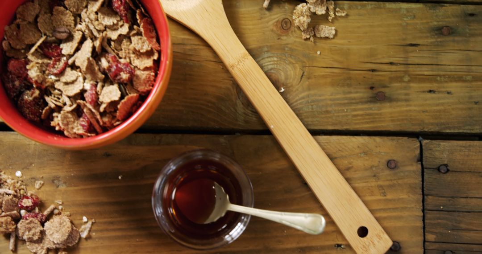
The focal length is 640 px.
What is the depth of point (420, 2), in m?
0.550
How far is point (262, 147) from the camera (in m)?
0.527
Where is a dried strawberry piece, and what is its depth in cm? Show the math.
Position in the image: (31, 104)
Opposite edges: (28, 90), (34, 121)
Apparent span = √((34 − 28)² + (121 − 90)²) = 32 px
Physical span ≈ 2.3 cm
Distance from the camera = focal length × physical span ÷ apparent span = 640 × 2.3 ÷ 32 = 46.0 cm
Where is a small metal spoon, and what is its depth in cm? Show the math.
Position in the image: (276, 217)
Opposite edges: (215, 203), (324, 227)
Apparent span = √((324 − 215)² + (227 − 203)²) = 112 px
Physical span ≈ 7.8 cm
Distance from the camera = focal length × physical span ÷ apparent span = 640 × 7.8 ÷ 112 = 44.6 cm
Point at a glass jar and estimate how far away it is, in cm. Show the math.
Position in the image: (198, 171)
Opposite edges: (199, 249), (204, 149)
Apparent span = √((204 − 199)² + (249 − 149)²) = 100 px
Physical span ≈ 8.0 cm
Distance from the camera = focal length × physical span ÷ apparent span = 640 × 8.0 ÷ 100 = 51.2 cm
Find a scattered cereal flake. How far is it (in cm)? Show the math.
Position in the image: (84, 54)
Opposite edges: (79, 67), (89, 38)
Apparent span = √((89 − 79)² + (67 − 38)²) = 31 px
Physical span ≈ 2.1 cm
Distance from the camera = focal length × physical span ÷ apparent span = 640 × 2.1 ÷ 31 = 43.4 cm
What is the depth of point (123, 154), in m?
0.520
